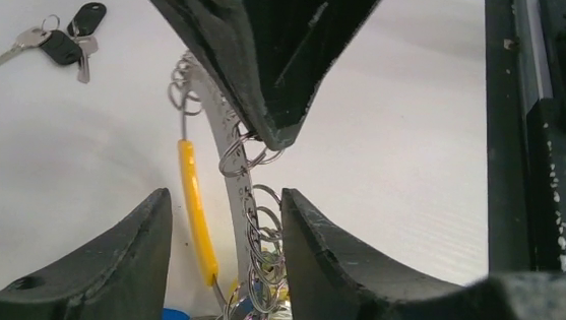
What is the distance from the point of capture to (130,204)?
0.248 meters

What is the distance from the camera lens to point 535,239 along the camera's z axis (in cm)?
29.3

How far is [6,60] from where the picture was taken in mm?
302

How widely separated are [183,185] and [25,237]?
0.091m

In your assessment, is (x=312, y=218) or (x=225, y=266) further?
(x=225, y=266)

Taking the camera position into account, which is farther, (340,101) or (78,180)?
(340,101)

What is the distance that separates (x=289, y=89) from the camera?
13.6cm

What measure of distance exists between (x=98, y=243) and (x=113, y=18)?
31.0 centimetres

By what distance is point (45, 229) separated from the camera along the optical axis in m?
0.230

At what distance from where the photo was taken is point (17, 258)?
0.217 meters

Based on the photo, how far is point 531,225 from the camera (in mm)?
301

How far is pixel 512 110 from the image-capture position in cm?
37.2

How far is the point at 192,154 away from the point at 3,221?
4.45 inches

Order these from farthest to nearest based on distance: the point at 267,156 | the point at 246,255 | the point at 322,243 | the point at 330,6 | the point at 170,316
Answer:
the point at 267,156
the point at 170,316
the point at 246,255
the point at 330,6
the point at 322,243

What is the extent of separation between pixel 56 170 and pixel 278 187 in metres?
0.137

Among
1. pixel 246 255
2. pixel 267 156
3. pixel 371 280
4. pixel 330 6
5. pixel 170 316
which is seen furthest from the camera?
pixel 267 156

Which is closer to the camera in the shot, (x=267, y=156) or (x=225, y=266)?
(x=225, y=266)

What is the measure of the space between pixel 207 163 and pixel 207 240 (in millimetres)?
57

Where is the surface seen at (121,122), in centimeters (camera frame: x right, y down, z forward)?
(-10.9, -2.5, 28.4)

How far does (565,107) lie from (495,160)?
0.220 feet

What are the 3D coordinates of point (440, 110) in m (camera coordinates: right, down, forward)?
(0.116, -0.037, 0.341)

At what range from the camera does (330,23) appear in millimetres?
130

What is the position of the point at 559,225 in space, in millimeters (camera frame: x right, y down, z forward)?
(166, 39, 286)
